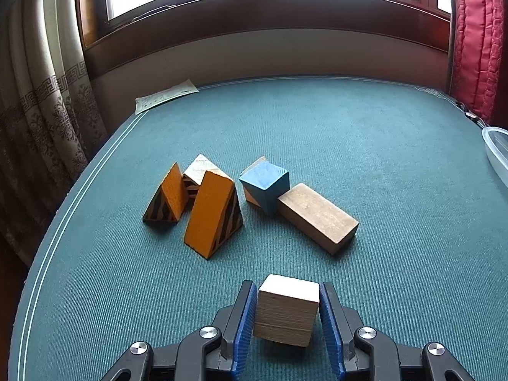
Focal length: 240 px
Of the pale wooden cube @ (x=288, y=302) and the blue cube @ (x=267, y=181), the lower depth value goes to the pale wooden cube.
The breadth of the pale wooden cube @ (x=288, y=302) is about 1.1 inches.
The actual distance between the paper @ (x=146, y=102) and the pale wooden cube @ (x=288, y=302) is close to 21.5 inches.
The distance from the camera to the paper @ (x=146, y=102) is 16.3 inches.
